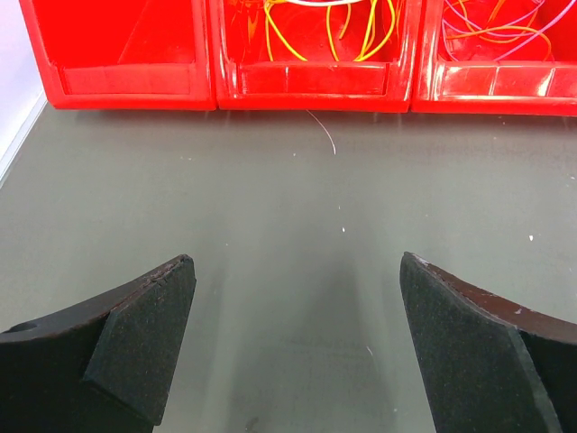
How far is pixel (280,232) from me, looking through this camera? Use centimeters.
Around 21.4 cm.
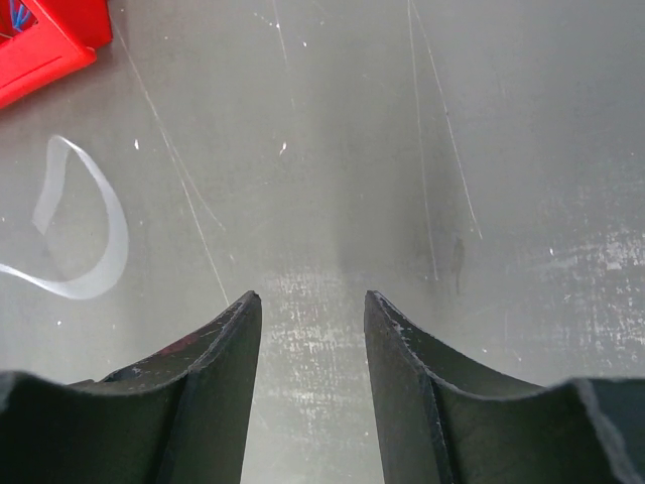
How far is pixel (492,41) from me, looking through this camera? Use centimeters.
Around 17.1 cm.
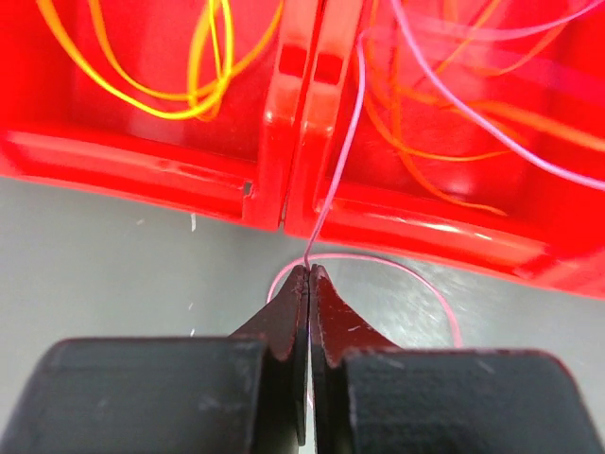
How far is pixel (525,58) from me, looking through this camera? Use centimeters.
Around 16.8 cm.
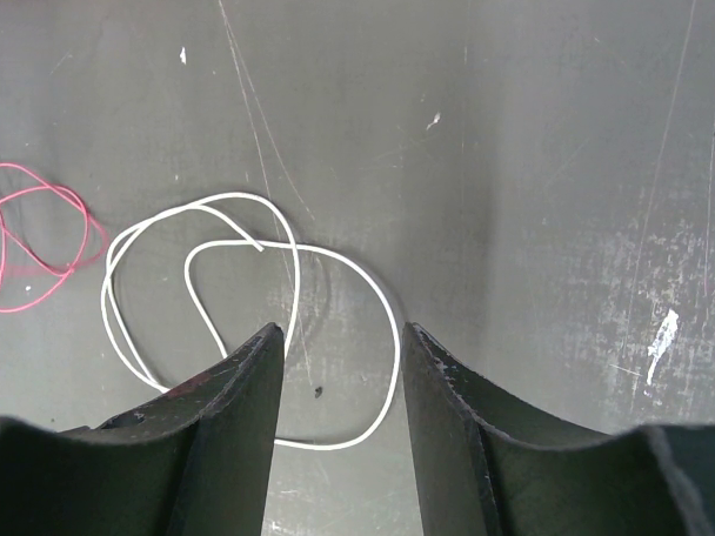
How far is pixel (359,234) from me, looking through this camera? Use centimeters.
Around 18.5 cm.
